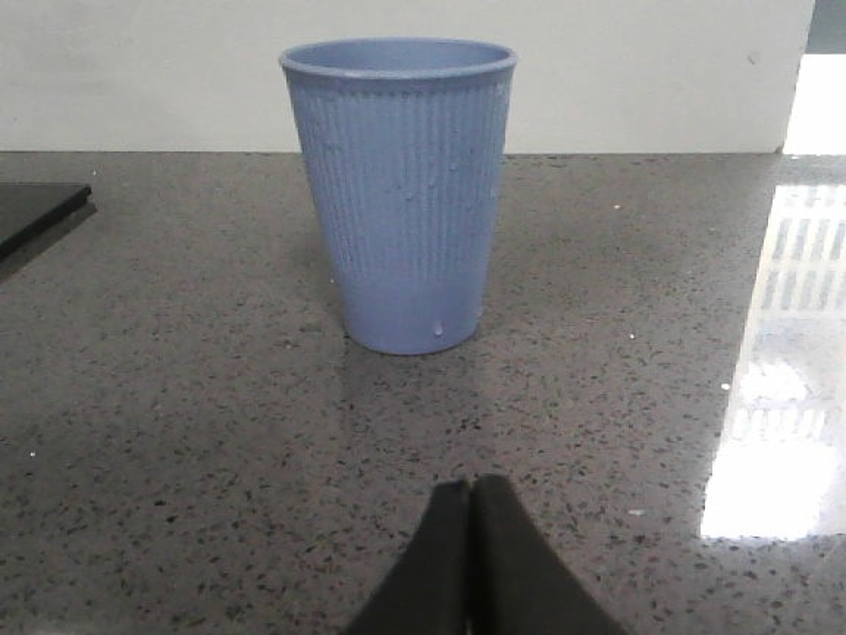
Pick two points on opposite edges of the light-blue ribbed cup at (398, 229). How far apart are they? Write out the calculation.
Actual size: about 12.4 cm
Edges: (398, 38), (398, 354)
Size in the image = 354 - 38 = 316 px
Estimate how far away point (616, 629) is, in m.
0.07
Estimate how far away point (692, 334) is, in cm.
29.9
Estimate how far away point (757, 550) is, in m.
0.20
